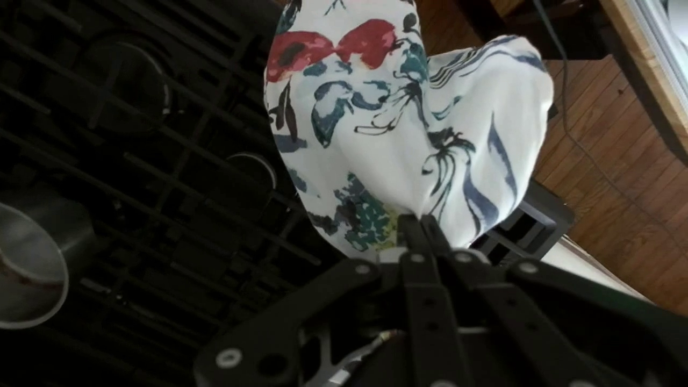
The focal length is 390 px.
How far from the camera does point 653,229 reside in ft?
4.94

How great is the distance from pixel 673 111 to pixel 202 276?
726mm

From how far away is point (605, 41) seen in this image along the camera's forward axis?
0.67 metres

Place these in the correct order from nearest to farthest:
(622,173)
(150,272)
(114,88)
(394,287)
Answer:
(394,287), (114,88), (150,272), (622,173)

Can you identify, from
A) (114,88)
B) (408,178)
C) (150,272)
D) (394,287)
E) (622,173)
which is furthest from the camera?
(622,173)

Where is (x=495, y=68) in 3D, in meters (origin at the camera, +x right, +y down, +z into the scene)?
(0.064, -0.055, 0.170)

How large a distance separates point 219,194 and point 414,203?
1.257 ft

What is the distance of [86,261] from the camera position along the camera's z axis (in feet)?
1.52

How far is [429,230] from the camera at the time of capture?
5.93 inches

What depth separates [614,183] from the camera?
1.44 metres

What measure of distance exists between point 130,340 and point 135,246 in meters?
0.15

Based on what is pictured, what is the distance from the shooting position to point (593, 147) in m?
1.39

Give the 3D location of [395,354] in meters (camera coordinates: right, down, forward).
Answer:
(0.011, 0.036, 0.089)

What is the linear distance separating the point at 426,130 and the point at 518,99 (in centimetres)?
4.0

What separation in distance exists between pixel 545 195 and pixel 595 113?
1.09m

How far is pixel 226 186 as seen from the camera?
19.36 inches

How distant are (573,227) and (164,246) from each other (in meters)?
1.47

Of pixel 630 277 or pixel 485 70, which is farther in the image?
pixel 630 277

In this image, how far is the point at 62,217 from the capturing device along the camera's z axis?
1.450ft

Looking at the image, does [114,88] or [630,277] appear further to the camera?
[630,277]

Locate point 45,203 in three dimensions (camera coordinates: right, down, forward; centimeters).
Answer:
(-33.7, 0.9, 44.3)

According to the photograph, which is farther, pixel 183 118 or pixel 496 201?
pixel 183 118

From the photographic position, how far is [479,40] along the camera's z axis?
1.27 meters
